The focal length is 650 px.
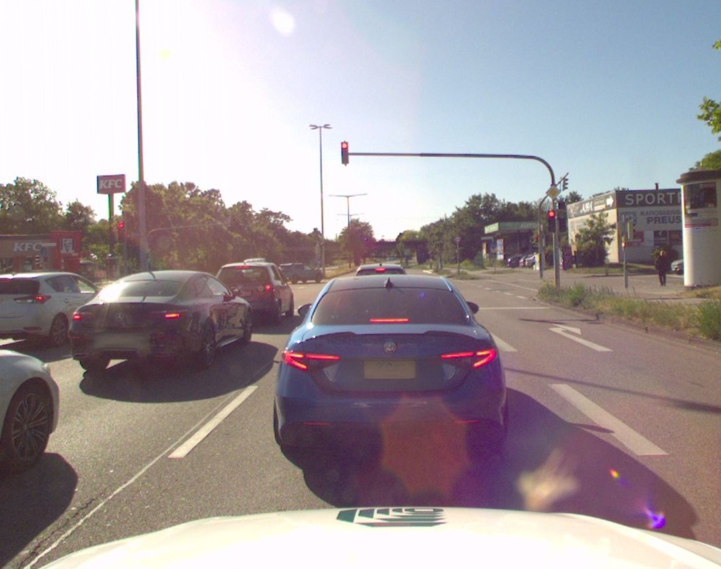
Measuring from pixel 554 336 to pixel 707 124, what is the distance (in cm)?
1681

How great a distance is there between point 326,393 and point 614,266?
51.3m

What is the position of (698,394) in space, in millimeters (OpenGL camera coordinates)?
(3828, -1209, -7279)

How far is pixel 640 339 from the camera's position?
1246 cm

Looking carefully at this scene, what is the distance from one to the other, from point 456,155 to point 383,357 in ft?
68.3

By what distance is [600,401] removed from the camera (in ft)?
22.7

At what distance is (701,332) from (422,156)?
1464 cm

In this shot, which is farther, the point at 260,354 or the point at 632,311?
the point at 632,311

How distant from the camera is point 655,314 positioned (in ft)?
44.7

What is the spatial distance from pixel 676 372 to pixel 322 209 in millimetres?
54178

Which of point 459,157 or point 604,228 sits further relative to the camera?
point 604,228

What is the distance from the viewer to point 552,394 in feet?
24.2

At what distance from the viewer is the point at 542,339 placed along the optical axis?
1271 cm

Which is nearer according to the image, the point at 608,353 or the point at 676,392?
the point at 676,392

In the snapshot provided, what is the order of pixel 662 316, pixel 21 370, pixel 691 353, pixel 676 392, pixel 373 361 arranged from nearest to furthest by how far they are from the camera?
pixel 373 361, pixel 21 370, pixel 676 392, pixel 691 353, pixel 662 316

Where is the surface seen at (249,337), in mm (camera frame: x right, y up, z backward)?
(-2086, -989, -12657)

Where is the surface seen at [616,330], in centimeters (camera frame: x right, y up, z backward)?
(562, -97, -1408)

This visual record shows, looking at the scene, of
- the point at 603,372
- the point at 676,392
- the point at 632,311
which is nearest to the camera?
the point at 676,392

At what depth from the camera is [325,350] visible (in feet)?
15.6

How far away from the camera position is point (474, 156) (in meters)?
24.5

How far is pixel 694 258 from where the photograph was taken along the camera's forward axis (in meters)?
22.0

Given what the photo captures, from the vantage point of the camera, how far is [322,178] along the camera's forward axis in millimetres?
61556

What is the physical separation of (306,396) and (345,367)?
35 cm
